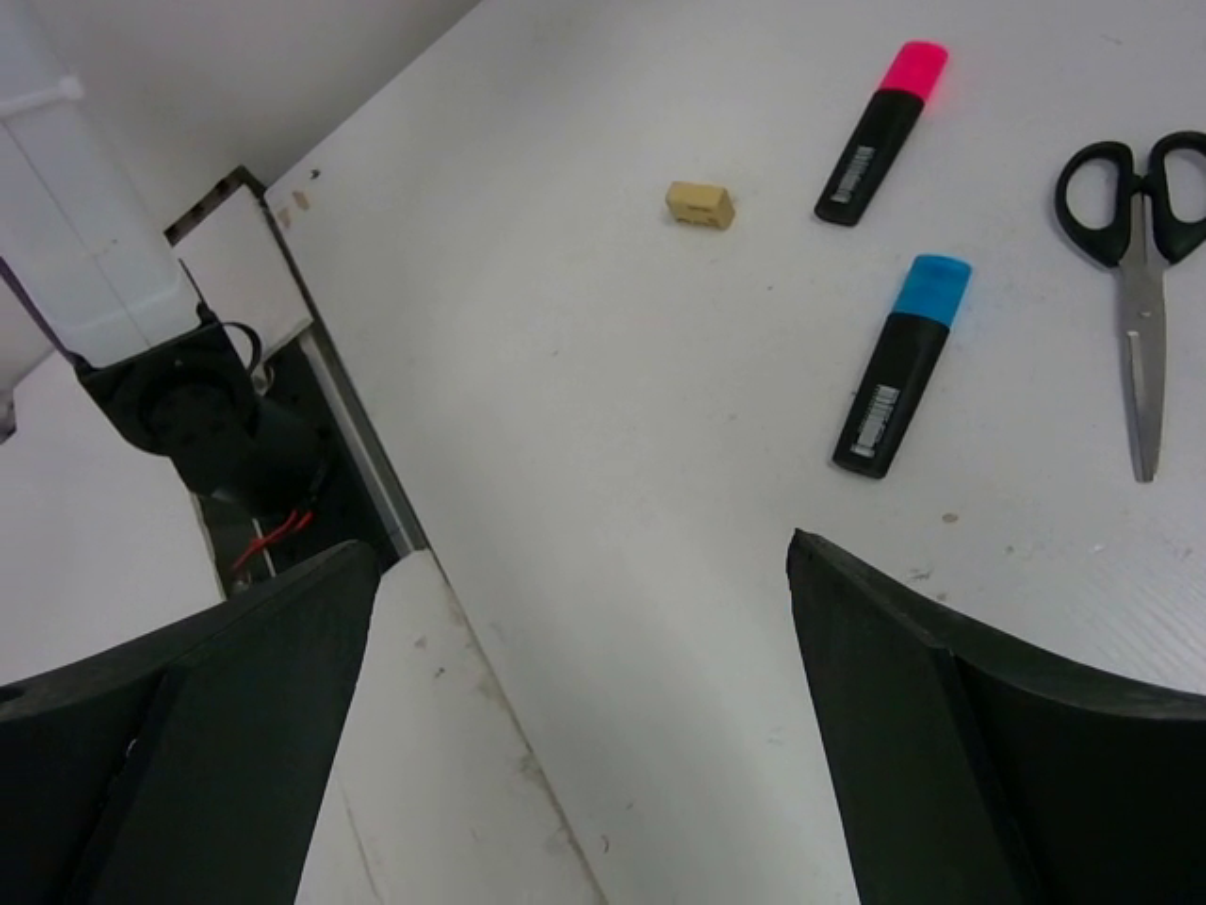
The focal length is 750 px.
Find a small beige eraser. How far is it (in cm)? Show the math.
Pixel: (705, 206)
Endpoints: (666, 197), (734, 211)
Size in pixels = sqrt((734 - 666)**2 + (211 - 197)**2) = 69 px
Physical size ~ 3.7 cm
Depth = focal length * physical size / size in pixels = 750 * 3.7 / 69 = 40.2 cm
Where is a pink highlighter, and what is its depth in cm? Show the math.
Pixel: (901, 95)
Endpoints: (860, 120), (901, 144)
Size in pixels = sqrt((901 - 860)**2 + (144 - 120)**2) = 48 px
Physical size ~ 2.4 cm
Depth = focal length * physical size / size in pixels = 750 * 2.4 / 48 = 37.5 cm
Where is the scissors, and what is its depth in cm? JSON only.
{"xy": [1120, 246], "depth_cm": 30.9}
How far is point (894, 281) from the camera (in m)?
0.351
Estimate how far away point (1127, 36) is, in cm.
35.0
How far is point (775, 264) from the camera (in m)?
0.381
